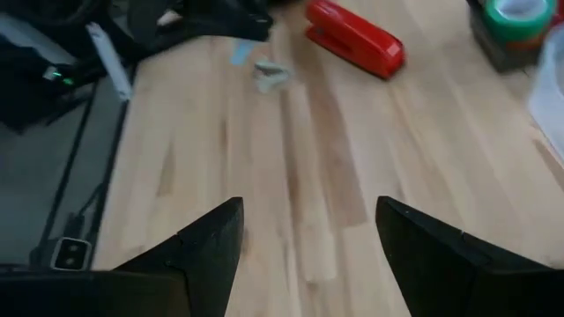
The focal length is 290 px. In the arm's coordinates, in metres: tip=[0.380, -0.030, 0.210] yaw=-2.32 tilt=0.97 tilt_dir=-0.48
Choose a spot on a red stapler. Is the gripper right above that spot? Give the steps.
Red stapler: pixel (361, 43)
Spot straight below the gripper: (377, 285)
Error right in the picture ~ 0.033 m, ignoring height (the point only appears left of the landing spot because of the viewpoint)
Error up in the picture ~ 0.287 m
Picture right, in the arm's axes = (cos(yaw), sin(yaw)) = (cos(-2.32), sin(-2.32)) = (-0.681, -0.732)
Picture up, in the arm's axes = (-sin(yaw), cos(yaw)) = (0.732, -0.681)
Move = error right * picture right + error up * picture up = 0.033 * (-0.681, -0.732) + 0.287 * (0.732, -0.681) = (0.188, -0.220) m
Goal = tip + move = (0.380, -0.030) + (0.188, -0.220) = (0.568, -0.250) m
Distance to move = sqrt(0.188**2 + (-0.220)**2) = 0.289 m
Lined up (within 0.02 m)? 0.289 >= 0.02, so no
